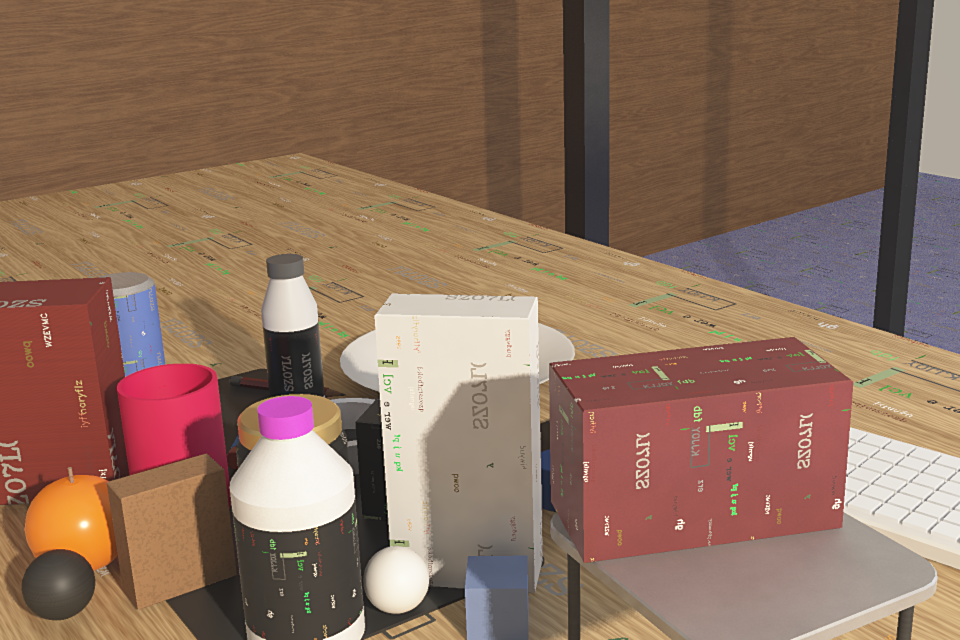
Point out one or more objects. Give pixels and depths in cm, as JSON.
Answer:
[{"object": "box", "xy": [697, 447], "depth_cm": 54.8}, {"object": "block", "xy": [497, 598], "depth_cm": 67.9}]

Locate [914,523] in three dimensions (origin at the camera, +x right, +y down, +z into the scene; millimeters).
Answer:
(282, 132, 766)

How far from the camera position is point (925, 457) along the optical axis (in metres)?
0.854

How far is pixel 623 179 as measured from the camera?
4.268 m

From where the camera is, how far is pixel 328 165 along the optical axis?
198.0 cm

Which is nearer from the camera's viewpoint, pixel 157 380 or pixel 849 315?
pixel 157 380

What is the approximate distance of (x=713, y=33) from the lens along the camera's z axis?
437.8 cm

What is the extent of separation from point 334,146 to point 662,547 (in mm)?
3026

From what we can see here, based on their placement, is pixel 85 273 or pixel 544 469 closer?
pixel 544 469

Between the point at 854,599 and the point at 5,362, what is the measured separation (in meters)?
0.593

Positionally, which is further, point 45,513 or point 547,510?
point 547,510

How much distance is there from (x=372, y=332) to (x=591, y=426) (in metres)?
0.610

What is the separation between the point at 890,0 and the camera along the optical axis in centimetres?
501.3

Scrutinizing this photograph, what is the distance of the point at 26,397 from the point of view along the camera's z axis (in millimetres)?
838

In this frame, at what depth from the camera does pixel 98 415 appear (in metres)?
0.844

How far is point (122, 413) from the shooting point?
0.807 m

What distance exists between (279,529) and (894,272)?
214.8 cm

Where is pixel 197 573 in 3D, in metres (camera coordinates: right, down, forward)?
(-0.178, 0.160, 0.745)
